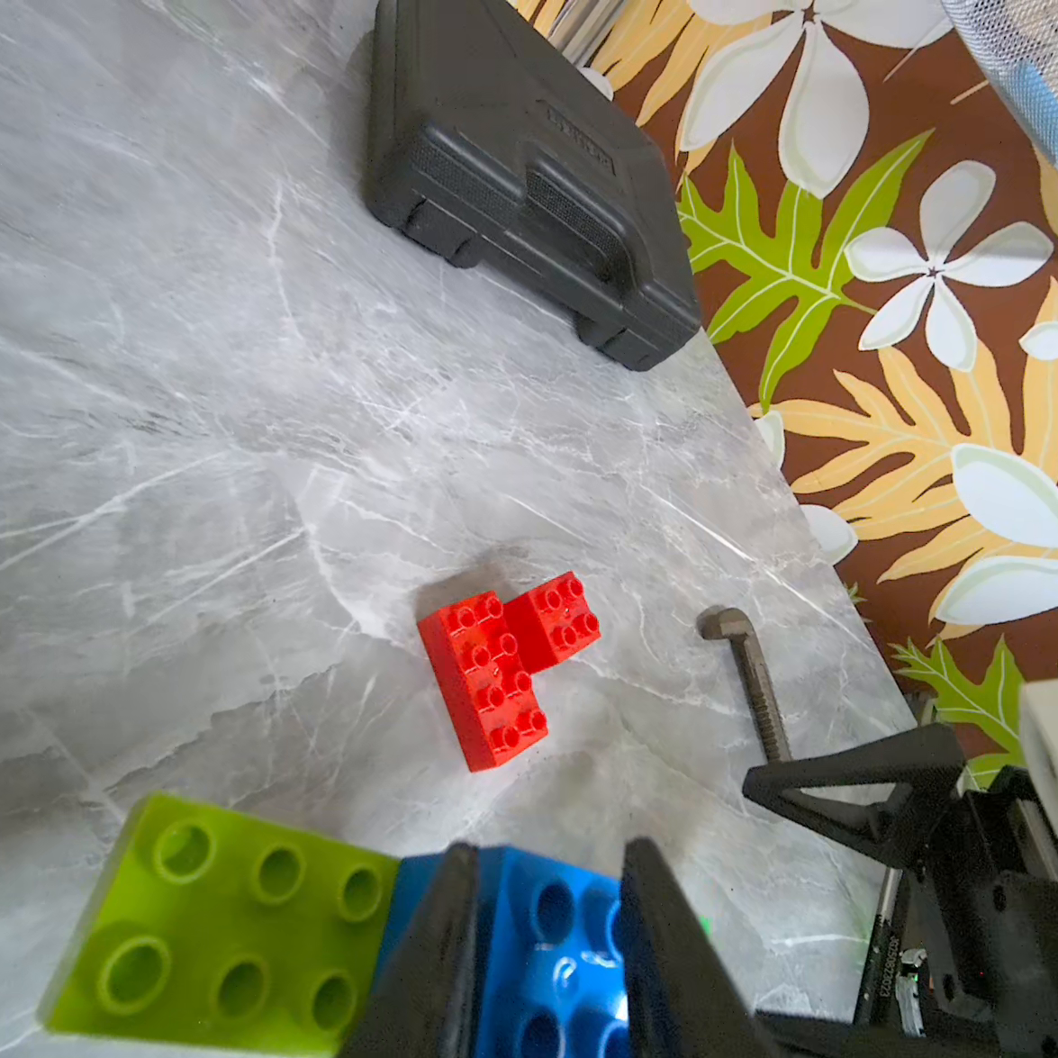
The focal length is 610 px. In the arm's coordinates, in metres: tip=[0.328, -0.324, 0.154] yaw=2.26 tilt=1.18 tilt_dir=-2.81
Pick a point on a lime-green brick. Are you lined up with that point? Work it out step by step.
Lime-green brick: pixel (231, 926)
Spot straight below the gripper: (540, 879)
Gap right in the picture ~ -0.034 m
Gap up in the picture ~ -0.005 m
Picture right, in the arm's axes = (cos(yaw), sin(yaw)) = (cos(2.26), sin(2.26)) = (-0.636, 0.772)
Picture up, in the arm's axes = (-sin(yaw), cos(yaw)) = (-0.772, -0.636)
Move = gap right * picture right + gap up * picture up = -0.034 * (-0.636, 0.772) + (-0.005) * (-0.772, -0.636) = (0.025, -0.023) m
New position = tip + move = (0.328, -0.324) + (0.025, -0.023) = (0.353, -0.347) m
Length of the move = sqrt(0.025**2 + (-0.023)**2) = 0.034 m
Lined up (within 0.02 m)? 0.034 >= 0.02, so no
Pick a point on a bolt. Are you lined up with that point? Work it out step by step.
Bolt: pixel (754, 680)
Spot straight below the gripper: (540, 879)
Gap right in the picture ~ 0.286 m
Gap up in the picture ~ 0.133 m
Picture right, in the arm's axes = (cos(yaw), sin(yaw)) = (cos(2.26), sin(2.26)) = (-0.636, 0.772)
Picture up, in the arm's axes = (-sin(yaw), cos(yaw)) = (-0.772, -0.636)
Move = gap right * picture right + gap up * picture up = 0.286 * (-0.636, 0.772) + 0.133 * (-0.772, -0.636) = (-0.285, 0.136) m
New position = tip + move = (0.328, -0.324) + (-0.285, 0.136) = (0.043, -0.188) m
Length of the move = sqrt((-0.285)**2 + 0.136**2) = 0.316 m
Lined up (within 0.02 m)? 0.316 >= 0.02, so no
